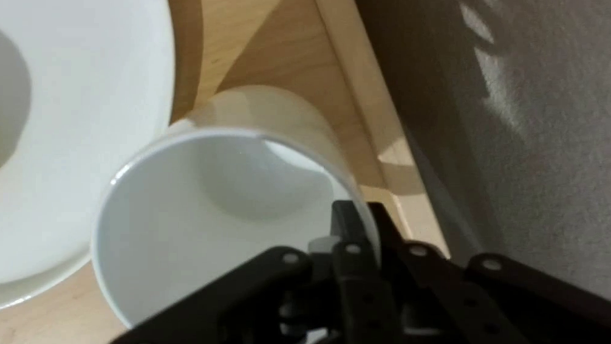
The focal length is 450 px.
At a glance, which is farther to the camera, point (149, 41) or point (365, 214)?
point (149, 41)

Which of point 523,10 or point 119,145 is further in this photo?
point 523,10

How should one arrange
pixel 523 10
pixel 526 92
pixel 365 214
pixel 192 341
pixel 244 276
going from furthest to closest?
pixel 526 92
pixel 523 10
pixel 365 214
pixel 244 276
pixel 192 341

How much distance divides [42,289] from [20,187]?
0.054 m

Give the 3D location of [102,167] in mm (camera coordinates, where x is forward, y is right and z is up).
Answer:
(222, -103, 2)

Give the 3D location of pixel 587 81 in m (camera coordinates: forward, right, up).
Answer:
(0.248, 0.151, 0.049)

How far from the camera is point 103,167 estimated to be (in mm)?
222

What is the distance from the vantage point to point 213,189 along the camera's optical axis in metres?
0.219

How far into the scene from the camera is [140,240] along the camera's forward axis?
0.166 metres

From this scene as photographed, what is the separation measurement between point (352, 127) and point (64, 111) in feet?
0.480

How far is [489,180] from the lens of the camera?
15.84 inches

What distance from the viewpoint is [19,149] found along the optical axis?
222 mm

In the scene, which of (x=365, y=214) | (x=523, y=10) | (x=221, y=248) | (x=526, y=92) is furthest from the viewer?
(x=526, y=92)

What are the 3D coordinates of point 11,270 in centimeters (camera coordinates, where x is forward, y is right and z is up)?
(22.6, -15.4, -5.1)

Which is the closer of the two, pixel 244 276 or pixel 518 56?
pixel 244 276

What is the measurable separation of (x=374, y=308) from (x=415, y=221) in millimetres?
152

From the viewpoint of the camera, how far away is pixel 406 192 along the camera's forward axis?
237 mm

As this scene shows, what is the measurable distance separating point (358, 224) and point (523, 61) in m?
0.209

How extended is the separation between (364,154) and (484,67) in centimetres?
15.8

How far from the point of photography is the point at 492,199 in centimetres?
41.4

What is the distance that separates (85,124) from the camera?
0.725 feet

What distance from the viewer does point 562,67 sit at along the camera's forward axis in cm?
26.1

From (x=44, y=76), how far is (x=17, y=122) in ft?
0.091
